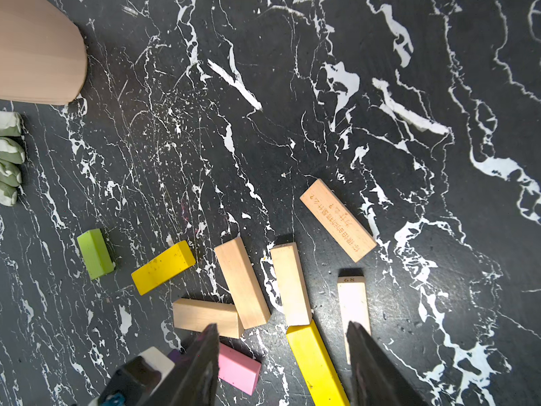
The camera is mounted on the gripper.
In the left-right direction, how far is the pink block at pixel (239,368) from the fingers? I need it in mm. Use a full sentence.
Centering the tool tip on the pink block at pixel (239,368) calls for a sideways translation of 53mm to the left.
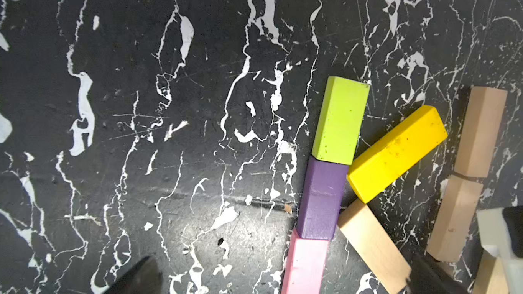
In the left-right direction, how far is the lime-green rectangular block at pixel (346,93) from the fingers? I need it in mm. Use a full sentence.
Centering the tool tip on the lime-green rectangular block at pixel (346,93) calls for a sideways translation of 43mm to the right.
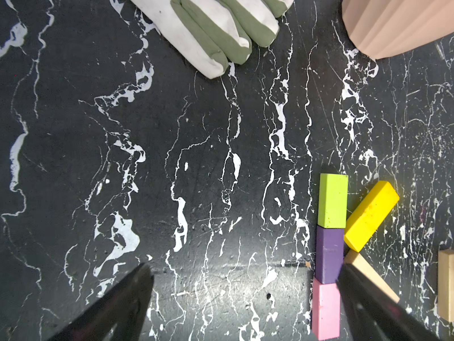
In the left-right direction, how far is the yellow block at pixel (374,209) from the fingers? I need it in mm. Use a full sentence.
Centering the tool tip on the yellow block at pixel (374,209) calls for a sideways translation of 160mm to the right.
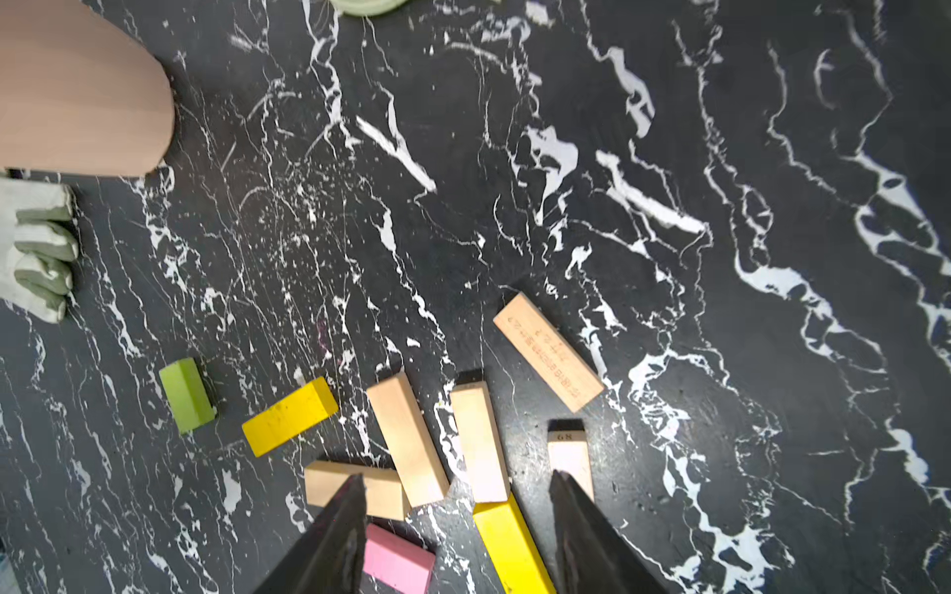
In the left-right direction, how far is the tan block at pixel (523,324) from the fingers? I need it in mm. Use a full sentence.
Centering the tool tip on the tan block at pixel (523,324) calls for a sideways translation of 38mm to the right.
